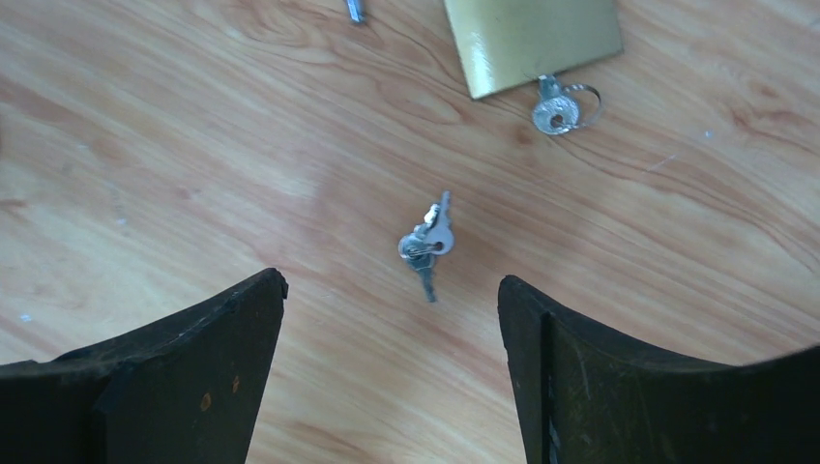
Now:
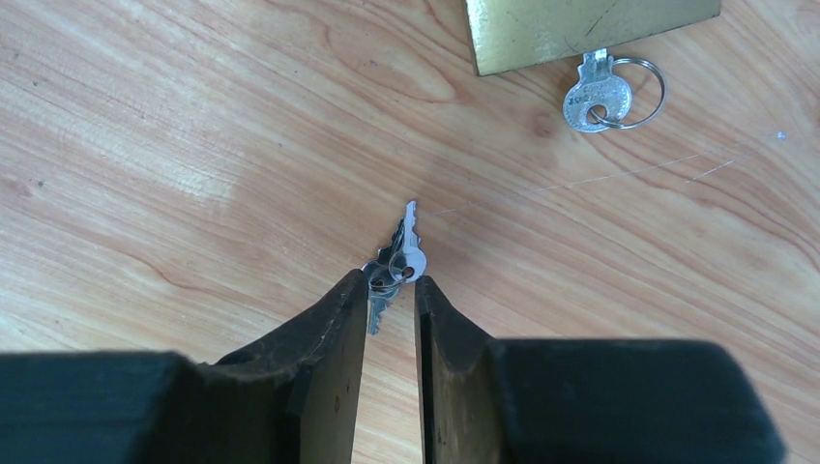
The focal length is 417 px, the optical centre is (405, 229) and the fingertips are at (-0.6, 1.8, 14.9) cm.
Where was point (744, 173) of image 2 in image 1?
[687, 164]
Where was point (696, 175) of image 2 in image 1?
[649, 167]
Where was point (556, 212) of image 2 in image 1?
[543, 200]
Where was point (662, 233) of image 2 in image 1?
[634, 216]
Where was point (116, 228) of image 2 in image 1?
[237, 221]
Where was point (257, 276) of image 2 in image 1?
[326, 257]
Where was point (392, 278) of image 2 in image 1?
[426, 251]
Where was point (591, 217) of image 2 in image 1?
[572, 203]
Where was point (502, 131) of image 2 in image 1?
[496, 141]
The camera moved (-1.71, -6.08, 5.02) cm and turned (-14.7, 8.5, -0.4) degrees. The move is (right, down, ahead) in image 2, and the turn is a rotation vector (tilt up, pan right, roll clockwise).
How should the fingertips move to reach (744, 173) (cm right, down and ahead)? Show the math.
In image 1: (687, 164)
Lens distortion: small
With the camera's turn undone = (687, 164) rotated by (14.7, -8.5, 0.4) degrees = (621, 60)
Shift in x = 621 - 744 = -123 px
Pixels from centre = 621 - 405 = 216 px
Depth = (focal length * move right - pixels from centre * move ahead) / shift = (417 * (-1.71) - 216 * 5.02) / (-123) = (-713.07 - 1084.32) / (-123) = -1797.39 / (-123) = 14.6 cm
Right of the camera = (x - centre x) * depth / focal length = (744 - 405) * 14.6 / 417 = 11.9 cm
Down from the camera = (y - centre y) * depth / focal length = (173 - 229) * 14.6 / 417 = -2.0 cm
Offset = (right, down, depth) - fingertips = (11.9, -2.0, 14.6) - (-0.6, 1.8, 14.9) = (12.5, -3.8, -0.3) cm
Is that point where the fingertips would close? no
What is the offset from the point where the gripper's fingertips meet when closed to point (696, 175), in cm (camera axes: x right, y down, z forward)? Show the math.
In image 1: (649, 167)
Lens distortion: small
With the camera's turn undone = (649, 167) rotated by (14.7, -8.5, 0.4) degrees = (586, 61)
Shift in y = 61 - 175 = -114 px
Pixels from centre = 61 - 229 = -168 px
Depth = (focal length * move down - pixels from centre * move ahead) / shift = (417 * (-6.08) - (-168) * 5.02) / (-114) = (-2535.36 - (-843.36)) / (-114) = -1692 / (-114) = 14.8 cm
Right of the camera = (x - centre x) * depth / focal length = (696 - 405) * 14.8 / 417 = 10.3 cm
Down from the camera = (y - centre y) * depth / focal length = (175 - 229) * 14.8 / 417 = -1.9 cm
Offset = (right, down, depth) - fingertips = (10.3, -1.9, 14.8) - (-0.6, 1.8, 14.9) = (10.9, -3.7, -0.1) cm
Is that point where the fingertips would close? no
